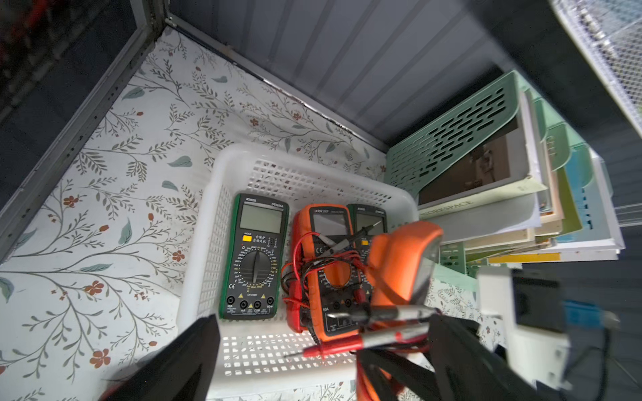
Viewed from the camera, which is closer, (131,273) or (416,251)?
(416,251)

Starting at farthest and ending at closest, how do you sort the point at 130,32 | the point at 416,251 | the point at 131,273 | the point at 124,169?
the point at 130,32 → the point at 124,169 → the point at 131,273 → the point at 416,251

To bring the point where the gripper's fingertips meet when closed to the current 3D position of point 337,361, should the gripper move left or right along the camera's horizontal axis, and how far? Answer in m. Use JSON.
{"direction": "right", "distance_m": 0.023}

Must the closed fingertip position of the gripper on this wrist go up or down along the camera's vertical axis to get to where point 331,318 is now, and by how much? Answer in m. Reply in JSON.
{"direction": "down", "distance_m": 0.089}

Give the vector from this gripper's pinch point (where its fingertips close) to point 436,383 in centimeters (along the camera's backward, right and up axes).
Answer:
(-6.3, 8.2, -7.1)

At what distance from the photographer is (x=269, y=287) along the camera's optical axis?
1.088ft

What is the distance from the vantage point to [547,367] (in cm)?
14.4

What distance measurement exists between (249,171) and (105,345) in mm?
258

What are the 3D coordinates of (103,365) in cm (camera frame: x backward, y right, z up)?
(-26.1, -25.2, -18.0)

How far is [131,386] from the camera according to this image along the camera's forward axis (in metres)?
0.06

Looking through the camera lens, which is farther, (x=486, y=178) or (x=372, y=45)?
(x=372, y=45)

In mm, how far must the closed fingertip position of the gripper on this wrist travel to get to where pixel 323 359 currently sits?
242

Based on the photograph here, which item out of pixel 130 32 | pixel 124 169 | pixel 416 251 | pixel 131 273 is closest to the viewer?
pixel 416 251

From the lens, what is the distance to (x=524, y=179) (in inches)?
11.08

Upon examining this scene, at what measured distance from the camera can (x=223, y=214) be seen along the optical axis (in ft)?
1.00

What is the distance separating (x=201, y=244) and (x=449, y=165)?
39.2 centimetres

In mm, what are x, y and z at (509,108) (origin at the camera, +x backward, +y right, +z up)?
(-325, 274, 124)

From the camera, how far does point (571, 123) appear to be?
437 millimetres

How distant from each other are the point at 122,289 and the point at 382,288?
320 millimetres

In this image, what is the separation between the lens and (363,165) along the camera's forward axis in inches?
20.55

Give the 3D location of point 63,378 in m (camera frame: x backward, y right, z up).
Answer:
(-0.245, -0.281, -0.183)

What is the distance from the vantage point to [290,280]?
340mm

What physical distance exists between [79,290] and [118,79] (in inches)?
11.14

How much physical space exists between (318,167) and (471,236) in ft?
0.87

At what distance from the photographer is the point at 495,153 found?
32.5 cm

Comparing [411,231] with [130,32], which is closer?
[411,231]

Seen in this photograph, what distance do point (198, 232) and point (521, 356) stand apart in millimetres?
294
